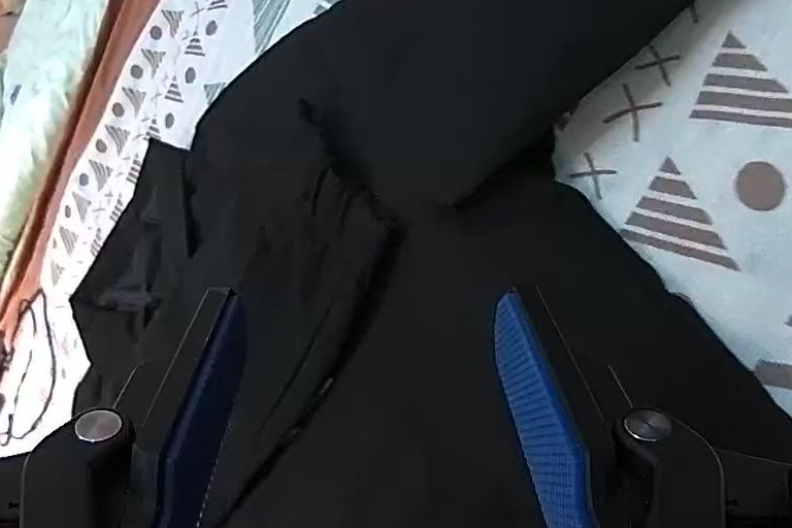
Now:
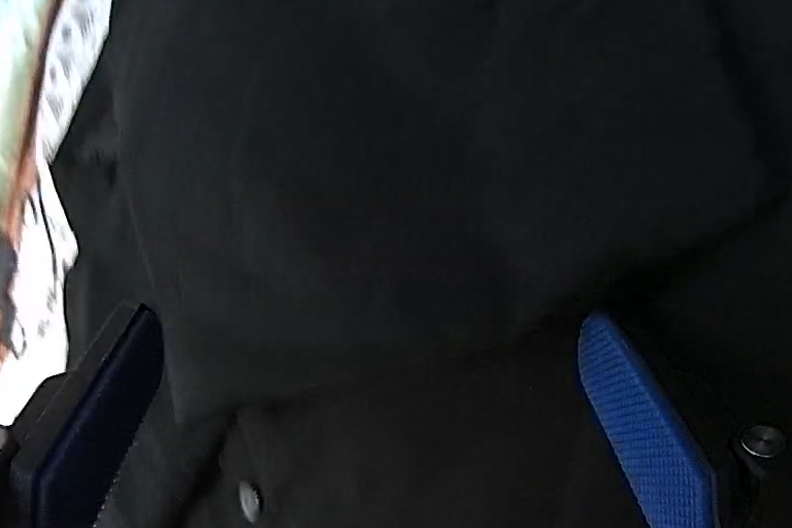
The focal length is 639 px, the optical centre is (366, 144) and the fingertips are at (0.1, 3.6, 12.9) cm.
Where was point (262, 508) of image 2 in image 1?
out of view
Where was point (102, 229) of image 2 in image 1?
[124, 370]
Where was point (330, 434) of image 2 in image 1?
out of view
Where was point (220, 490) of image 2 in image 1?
out of view
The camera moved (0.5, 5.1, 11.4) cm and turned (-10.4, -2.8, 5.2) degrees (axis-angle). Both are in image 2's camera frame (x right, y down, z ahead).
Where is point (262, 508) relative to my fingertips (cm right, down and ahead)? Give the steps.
In image 1: out of view, so can't triangulate
Depth: about 18.8 cm
Right of the camera: about -3.5 cm
Down from the camera: about 12.3 cm
From the fingertips = (right, down, depth) - fingertips = (-3.5, 12.3, 18.8) - (0.1, 3.6, 12.9) = (-3.6, 8.7, 5.9) cm
If I closed now, would that point be between the fingertips? no
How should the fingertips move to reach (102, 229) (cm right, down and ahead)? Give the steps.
In image 1: (124, 370)
Lens distortion: too large to triangulate
Depth: about 33.6 cm
Right of the camera: about -14.9 cm
Down from the camera: about 4.8 cm
From the fingertips = (right, down, depth) - fingertips = (-14.9, 4.8, 33.6) - (0.1, 3.6, 12.9) = (-15.0, 1.2, 20.7) cm
If I closed now, would that point be between the fingertips? no
